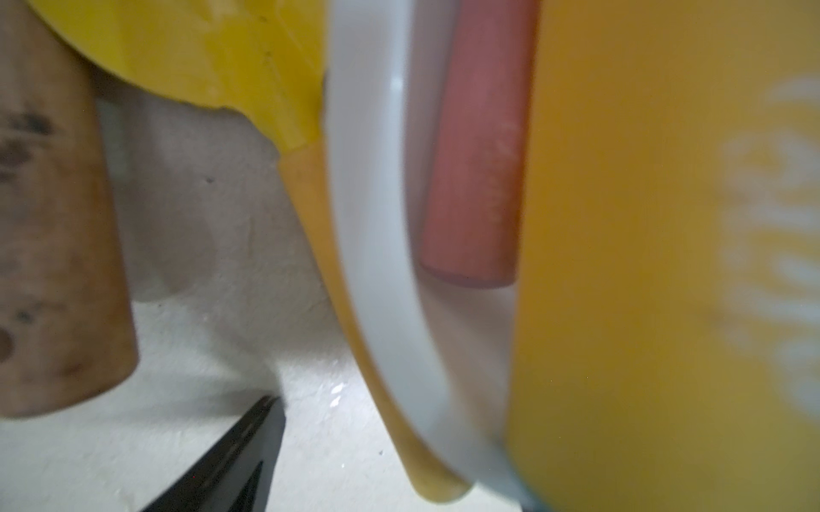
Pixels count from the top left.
* **left/right shift for the wooden handle at (66,327):** Left: 6.0 cm.
* **the wooden handle at (66,327) vertical displacement from gripper boresight, wrist camera:** Up: 5.2 cm.
